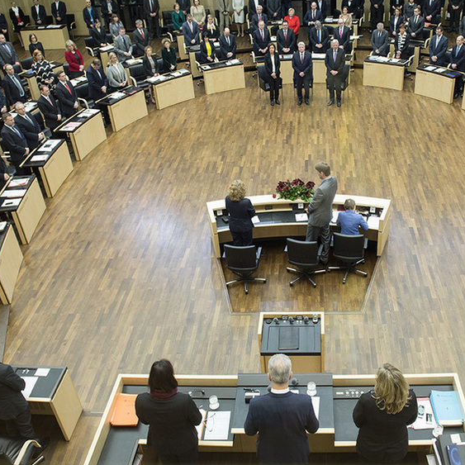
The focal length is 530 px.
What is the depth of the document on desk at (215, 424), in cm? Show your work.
Edges: (217, 411), (217, 440)
Actual size ≈ 25.2 cm
Apparent size = 440 − 411 = 29 px
Distance from the camera = focal length × actual size ÷ apparent size = 530 × 25.2 ÷ 29 = 460.6 cm
